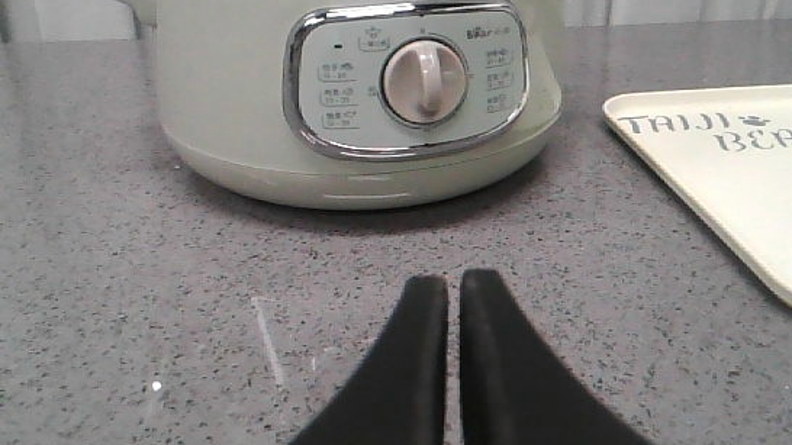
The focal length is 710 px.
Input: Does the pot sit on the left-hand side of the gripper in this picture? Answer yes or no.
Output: Yes.
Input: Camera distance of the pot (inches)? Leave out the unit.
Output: 12.7
